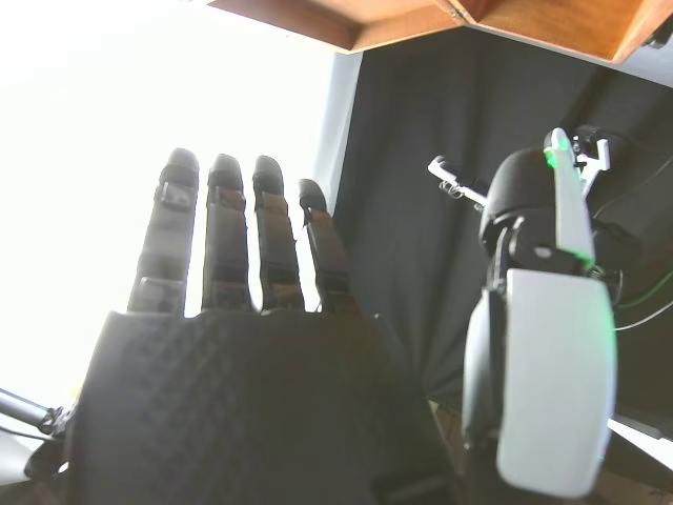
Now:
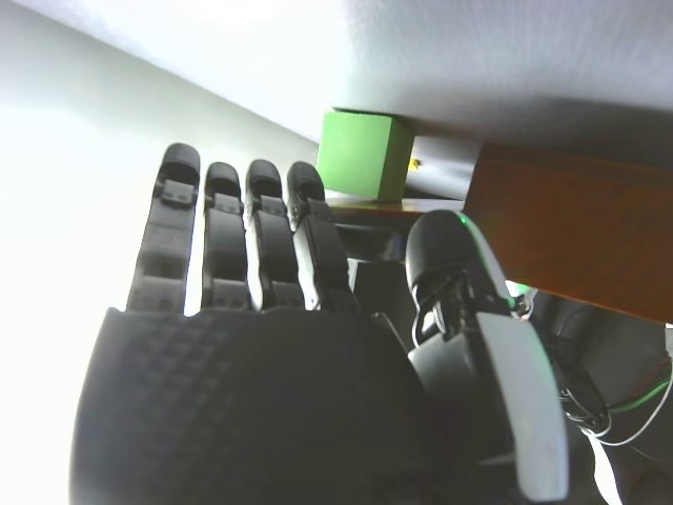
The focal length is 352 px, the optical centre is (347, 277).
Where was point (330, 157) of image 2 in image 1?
out of view
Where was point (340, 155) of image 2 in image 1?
out of view
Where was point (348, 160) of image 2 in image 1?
out of view
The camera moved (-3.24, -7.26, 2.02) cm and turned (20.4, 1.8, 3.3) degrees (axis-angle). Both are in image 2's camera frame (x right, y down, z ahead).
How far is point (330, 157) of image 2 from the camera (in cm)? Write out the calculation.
Same point in image 1: out of view, so can't triangulate
Depth by eye ≈ 26.5 cm
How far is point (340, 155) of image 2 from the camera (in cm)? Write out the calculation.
Same point in image 1: out of view, so can't triangulate
Depth by eye ≈ 26.2 cm
